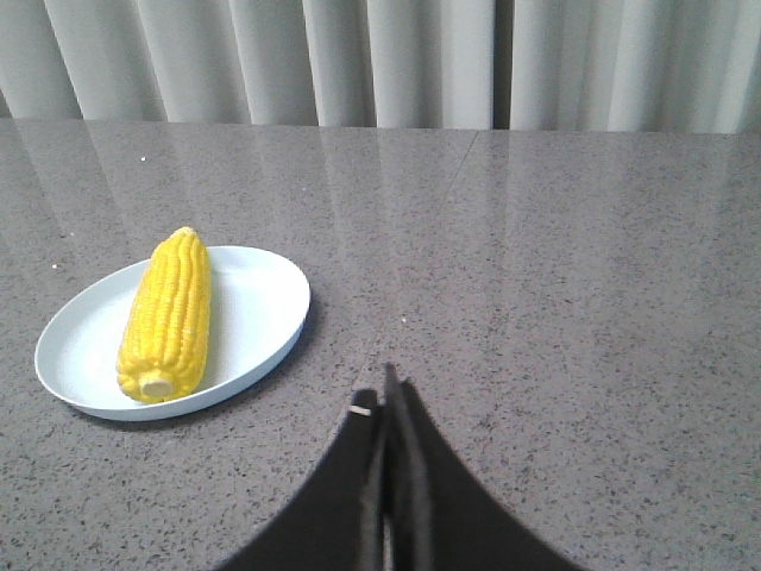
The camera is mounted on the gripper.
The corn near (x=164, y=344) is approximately 5.1 centimeters in width.
